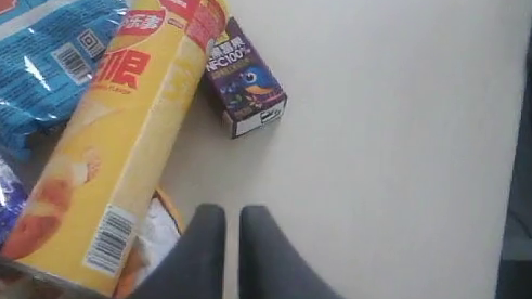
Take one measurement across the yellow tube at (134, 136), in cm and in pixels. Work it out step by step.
Actual size ~ 6.2 cm
Endpoints: (77, 108), (169, 154)
Size in the image = sqrt((169 - 77)**2 + (154 - 108)**2) = 103 px
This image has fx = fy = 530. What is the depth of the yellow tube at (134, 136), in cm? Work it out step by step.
Distance from the camera = focal length * actual size / size in the image = 530 * 6.2 / 103 = 31.9 cm
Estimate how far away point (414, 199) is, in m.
0.409
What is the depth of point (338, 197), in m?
0.406
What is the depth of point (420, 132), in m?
0.432
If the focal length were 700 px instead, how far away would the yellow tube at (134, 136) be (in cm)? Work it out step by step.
Distance from the camera = focal length * actual size / size in the image = 700 * 6.2 / 103 = 42.1 cm
